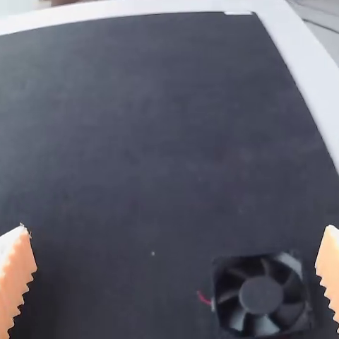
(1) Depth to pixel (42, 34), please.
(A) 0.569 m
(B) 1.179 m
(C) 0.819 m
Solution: C
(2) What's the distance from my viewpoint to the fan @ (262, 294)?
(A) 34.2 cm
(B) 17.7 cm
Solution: A
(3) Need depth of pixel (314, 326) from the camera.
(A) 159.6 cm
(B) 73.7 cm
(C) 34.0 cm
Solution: C
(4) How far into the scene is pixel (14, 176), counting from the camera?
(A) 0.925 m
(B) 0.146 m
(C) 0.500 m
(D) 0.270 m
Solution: C
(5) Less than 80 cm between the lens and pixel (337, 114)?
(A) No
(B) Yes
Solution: B
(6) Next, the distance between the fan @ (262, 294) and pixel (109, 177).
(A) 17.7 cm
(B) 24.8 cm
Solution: B
